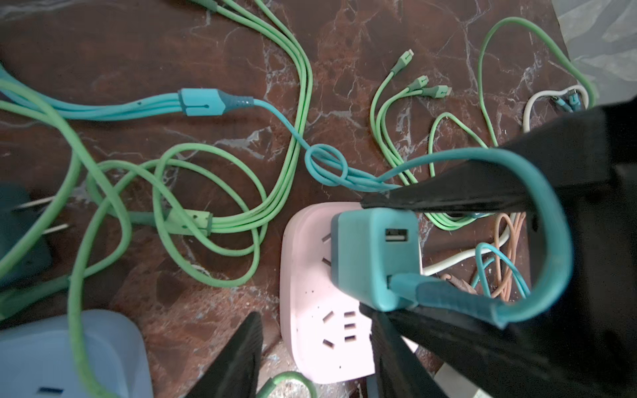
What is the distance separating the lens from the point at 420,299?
0.278ft

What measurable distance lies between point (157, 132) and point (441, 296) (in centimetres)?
16.5

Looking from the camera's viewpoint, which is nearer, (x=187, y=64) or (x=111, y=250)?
(x=111, y=250)

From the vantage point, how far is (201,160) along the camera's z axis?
0.141 m

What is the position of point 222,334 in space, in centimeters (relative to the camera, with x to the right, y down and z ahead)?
(-5.7, 7.7, 13.5)

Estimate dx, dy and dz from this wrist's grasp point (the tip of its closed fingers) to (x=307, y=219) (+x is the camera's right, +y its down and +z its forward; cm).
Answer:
(-0.5, -3.9, 3.9)

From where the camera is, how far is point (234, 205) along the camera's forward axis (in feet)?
0.479

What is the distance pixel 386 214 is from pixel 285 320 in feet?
0.280

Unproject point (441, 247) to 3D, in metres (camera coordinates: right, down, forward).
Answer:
(0.117, 0.044, 0.210)

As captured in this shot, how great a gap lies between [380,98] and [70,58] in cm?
21.0

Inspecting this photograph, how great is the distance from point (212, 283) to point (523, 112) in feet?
1.321

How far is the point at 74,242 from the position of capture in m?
0.114

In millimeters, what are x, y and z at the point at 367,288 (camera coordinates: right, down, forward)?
(21, 36, 96)

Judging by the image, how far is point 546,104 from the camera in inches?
12.70

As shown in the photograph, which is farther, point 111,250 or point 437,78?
point 437,78

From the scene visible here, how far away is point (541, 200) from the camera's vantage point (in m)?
0.063

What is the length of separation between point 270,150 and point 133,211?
0.085 meters

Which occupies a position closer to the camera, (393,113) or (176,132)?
(176,132)

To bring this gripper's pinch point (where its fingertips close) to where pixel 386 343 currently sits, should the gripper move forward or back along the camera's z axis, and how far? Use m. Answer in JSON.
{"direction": "back", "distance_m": 0.020}

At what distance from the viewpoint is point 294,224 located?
13.7cm

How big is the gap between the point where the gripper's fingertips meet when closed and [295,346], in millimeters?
41

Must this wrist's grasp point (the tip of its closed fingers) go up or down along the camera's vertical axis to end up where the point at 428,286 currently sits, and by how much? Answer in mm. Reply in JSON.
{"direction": "up", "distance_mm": 20}

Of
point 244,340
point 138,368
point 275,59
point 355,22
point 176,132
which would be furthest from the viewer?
point 355,22

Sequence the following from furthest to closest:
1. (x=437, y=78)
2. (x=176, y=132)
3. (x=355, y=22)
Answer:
(x=437, y=78) > (x=355, y=22) > (x=176, y=132)

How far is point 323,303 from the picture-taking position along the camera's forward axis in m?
0.130

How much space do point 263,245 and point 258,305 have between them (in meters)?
0.035

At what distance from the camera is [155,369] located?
0.121 meters
